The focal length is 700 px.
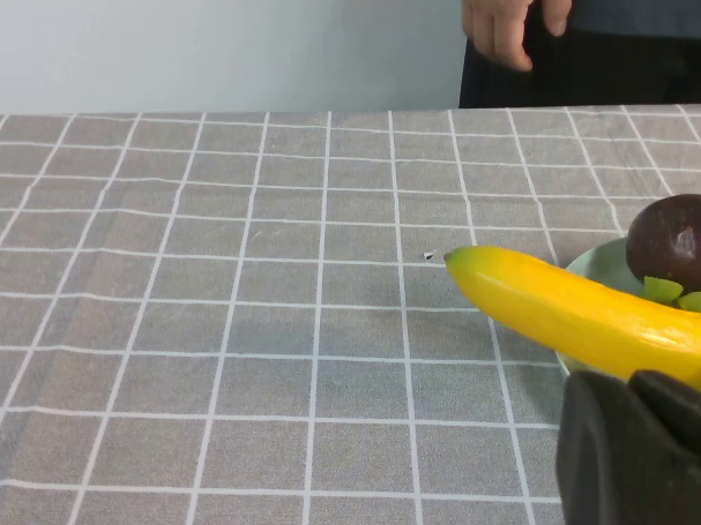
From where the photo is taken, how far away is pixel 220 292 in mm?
398

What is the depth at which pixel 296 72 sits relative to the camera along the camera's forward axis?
0.768m

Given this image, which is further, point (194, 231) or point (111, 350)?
point (194, 231)

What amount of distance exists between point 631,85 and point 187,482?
530 mm

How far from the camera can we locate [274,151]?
1.689 ft

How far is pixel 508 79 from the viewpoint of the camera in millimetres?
645

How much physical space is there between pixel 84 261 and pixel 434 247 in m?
0.210

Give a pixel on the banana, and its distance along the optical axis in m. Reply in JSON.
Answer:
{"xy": [565, 319], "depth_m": 0.327}

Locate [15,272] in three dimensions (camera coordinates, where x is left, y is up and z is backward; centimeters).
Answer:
(19.0, -0.6, -40.2)

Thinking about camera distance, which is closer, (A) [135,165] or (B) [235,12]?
(A) [135,165]

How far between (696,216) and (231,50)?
517 mm

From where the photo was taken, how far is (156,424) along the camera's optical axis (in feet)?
1.075

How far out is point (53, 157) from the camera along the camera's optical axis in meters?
0.493

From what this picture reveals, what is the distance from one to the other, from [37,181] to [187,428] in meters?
0.234

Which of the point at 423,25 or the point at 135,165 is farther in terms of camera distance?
the point at 423,25

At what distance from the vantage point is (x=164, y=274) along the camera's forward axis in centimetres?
40.8

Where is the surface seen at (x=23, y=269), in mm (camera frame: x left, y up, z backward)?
(187, -4, -404)

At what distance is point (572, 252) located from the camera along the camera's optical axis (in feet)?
1.448
